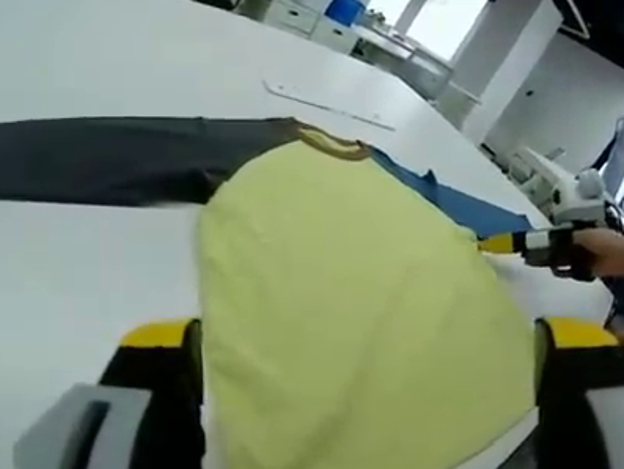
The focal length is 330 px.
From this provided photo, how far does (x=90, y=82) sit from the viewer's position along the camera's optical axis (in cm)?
30.5

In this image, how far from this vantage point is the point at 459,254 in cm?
38.7

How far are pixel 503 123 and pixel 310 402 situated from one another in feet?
18.588

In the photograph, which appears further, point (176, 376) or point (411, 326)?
point (411, 326)

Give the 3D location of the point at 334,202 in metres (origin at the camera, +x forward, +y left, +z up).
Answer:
(0.353, -0.023, 0.034)

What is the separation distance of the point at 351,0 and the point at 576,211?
2.700 meters

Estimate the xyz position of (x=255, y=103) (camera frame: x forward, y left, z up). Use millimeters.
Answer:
(457, 88, 189)

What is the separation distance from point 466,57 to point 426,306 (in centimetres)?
500.6

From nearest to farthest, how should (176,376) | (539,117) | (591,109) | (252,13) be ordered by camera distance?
1. (176,376)
2. (252,13)
3. (591,109)
4. (539,117)

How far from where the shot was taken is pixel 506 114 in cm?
444.2

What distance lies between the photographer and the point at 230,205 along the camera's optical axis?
0.278 metres

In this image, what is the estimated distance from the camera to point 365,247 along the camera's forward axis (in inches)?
12.58

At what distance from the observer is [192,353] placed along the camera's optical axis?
10.1 centimetres

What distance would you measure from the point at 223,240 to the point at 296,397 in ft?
0.418

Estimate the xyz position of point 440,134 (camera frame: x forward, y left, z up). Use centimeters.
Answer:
(82.7, -35.0, 27.0)

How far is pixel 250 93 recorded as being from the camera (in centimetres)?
47.6

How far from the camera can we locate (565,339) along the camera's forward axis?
0.079 metres

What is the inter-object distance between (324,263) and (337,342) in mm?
74

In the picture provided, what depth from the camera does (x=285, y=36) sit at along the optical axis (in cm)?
88.8

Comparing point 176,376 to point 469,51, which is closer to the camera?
point 176,376

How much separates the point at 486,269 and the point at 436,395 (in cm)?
22.8

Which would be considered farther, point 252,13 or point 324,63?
point 252,13

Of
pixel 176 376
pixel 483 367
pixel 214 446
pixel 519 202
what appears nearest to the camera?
pixel 176 376
